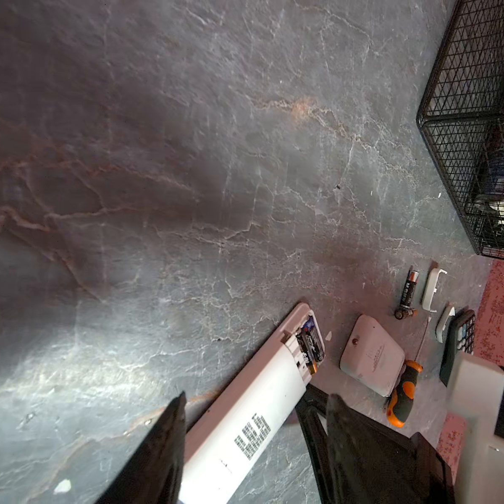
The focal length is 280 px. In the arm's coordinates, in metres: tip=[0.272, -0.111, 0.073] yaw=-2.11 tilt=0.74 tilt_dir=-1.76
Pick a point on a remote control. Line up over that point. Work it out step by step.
Remote control: pixel (249, 415)
Where the gripper would land: (168, 334)
Gap right in the picture: about 0.039 m
Gap up in the picture: about -0.056 m
Picture right, in the arm's axes = (cos(yaw), sin(yaw)) = (cos(-2.11), sin(-2.11)) = (-0.513, -0.858)
Picture up, in the arm's axes = (-sin(yaw), cos(yaw)) = (0.858, -0.513)
Move = gap right * picture right + gap up * picture up = 0.039 * (-0.513, -0.858) + (-0.056) * (0.858, -0.513) = (-0.068, -0.005) m
Target = tip + move = (0.272, -0.111) + (-0.068, -0.005) = (0.204, -0.116) m
Distance to move = sqrt((-0.068)^2 + (-0.005)^2) = 0.068 m
Lined up already (within 0.02 m)? 0.068 >= 0.02, so no
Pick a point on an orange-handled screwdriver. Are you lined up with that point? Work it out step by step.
Orange-handled screwdriver: pixel (403, 395)
Where the gripper would land: (168, 334)
Gap right in the picture: about 0.292 m
Gap up in the picture: about -0.178 m
Picture right, in the arm's axes = (cos(yaw), sin(yaw)) = (cos(-2.11), sin(-2.11)) = (-0.513, -0.858)
Picture up, in the arm's axes = (-sin(yaw), cos(yaw)) = (0.858, -0.513)
Move = gap right * picture right + gap up * picture up = 0.292 * (-0.513, -0.858) + (-0.178) * (0.858, -0.513) = (-0.303, -0.159) m
Target = tip + move = (0.272, -0.111) + (-0.303, -0.159) = (-0.031, -0.270) m
Distance to move = sqrt((-0.303)^2 + (-0.159)^2) = 0.342 m
Lined up (within 0.02 m)? 0.342 >= 0.02, so no
